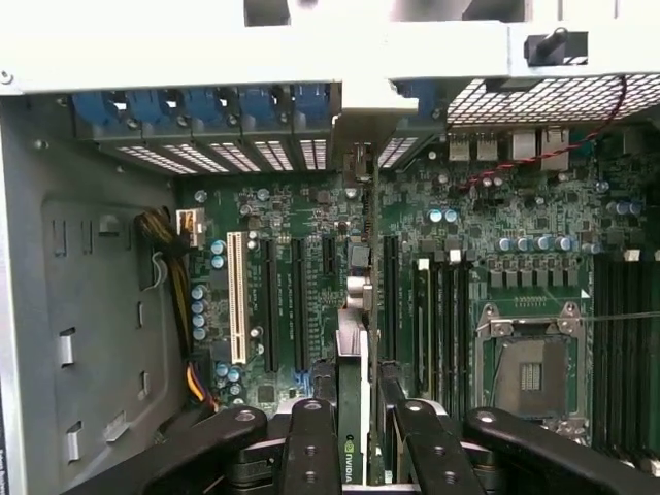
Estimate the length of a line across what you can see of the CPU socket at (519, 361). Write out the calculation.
Real span: about 7.8 cm
Edges: (474, 362), (584, 360)
Apparent span = sqrt((584 - 474)^2 + (362 - 360)^2) = 110 px
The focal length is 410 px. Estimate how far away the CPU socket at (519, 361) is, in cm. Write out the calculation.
Depth = focal length * real span / apparent span = 410 * 7.8 / 110 = 29.1 cm
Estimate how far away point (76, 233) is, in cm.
16.6
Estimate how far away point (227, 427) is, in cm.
9.4
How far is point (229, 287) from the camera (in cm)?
26.2
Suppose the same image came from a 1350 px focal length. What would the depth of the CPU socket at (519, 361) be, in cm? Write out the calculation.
Depth = focal length * real span / apparent span = 1350 * 7.8 / 110 = 95.7 cm
